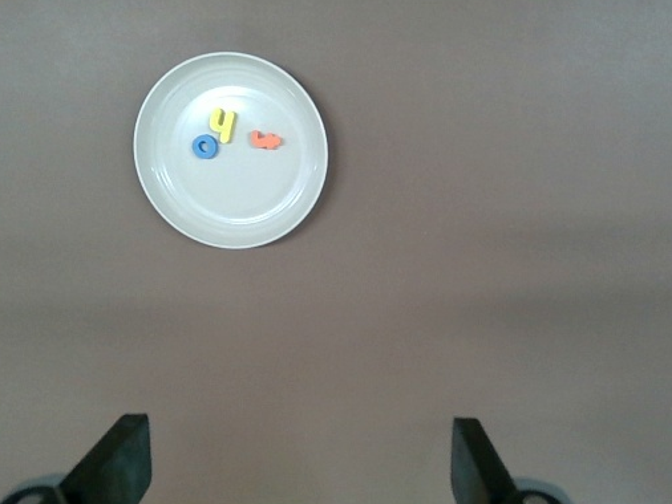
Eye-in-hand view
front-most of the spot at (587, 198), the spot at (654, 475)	The spot at (587, 198)
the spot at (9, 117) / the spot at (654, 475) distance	85.4 centimetres
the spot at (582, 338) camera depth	58.4 centimetres
